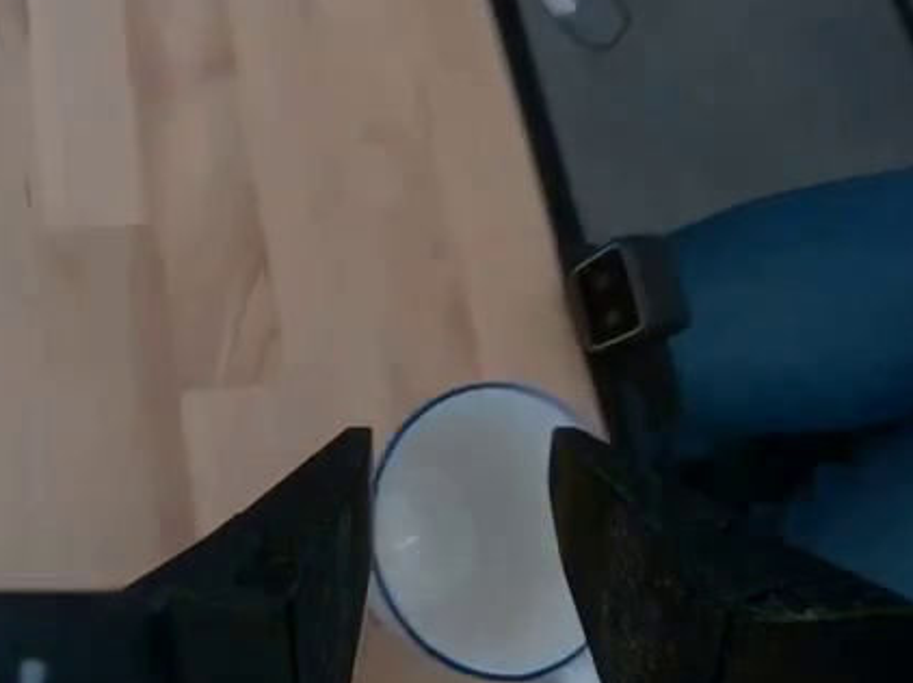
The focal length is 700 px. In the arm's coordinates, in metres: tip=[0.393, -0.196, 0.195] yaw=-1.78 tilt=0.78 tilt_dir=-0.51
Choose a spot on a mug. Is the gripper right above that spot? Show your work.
Mug: pixel (468, 584)
Where the gripper would land: (298, 567)
Error right in the image ≈ 0.038 m
Error up in the image ≈ -0.011 m
Image right, in the arm's axes = (cos(yaw), sin(yaw)) = (cos(-1.78), sin(-1.78)) = (-0.208, -0.978)
Image up, in the arm's axes = (-sin(yaw), cos(yaw)) = (0.978, -0.208)
Move = error right × image right + error up × image up = 0.038 × (-0.208, -0.978) + (-0.011) × (0.978, -0.208) = (-0.019, -0.035) m
Target = tip + move = (0.393, -0.196) + (-0.019, -0.035) = (0.374, -0.231) m
Distance to move = √((-0.019)² + (-0.035)²) = 0.040 m
Lined up (within 0.02 m)? 0.040 ≥ 0.02, so no
